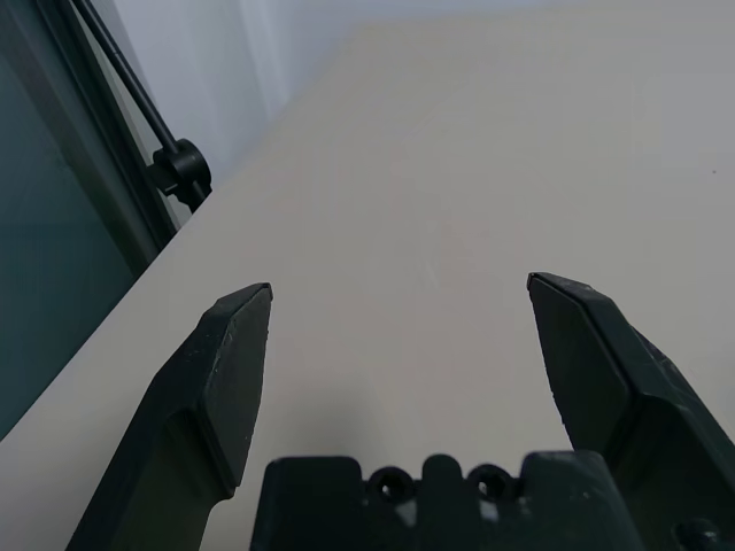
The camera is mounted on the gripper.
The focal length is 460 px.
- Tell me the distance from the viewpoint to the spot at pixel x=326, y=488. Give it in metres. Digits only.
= 0.061
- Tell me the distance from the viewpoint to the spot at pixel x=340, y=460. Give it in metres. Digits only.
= 0.064
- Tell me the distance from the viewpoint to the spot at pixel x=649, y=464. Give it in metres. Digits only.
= 0.078
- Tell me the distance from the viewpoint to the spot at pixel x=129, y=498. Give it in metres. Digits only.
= 0.063
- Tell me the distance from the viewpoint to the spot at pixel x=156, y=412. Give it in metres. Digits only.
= 0.076
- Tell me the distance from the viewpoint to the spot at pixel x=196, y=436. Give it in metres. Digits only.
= 0.080
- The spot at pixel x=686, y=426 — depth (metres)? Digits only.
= 0.070
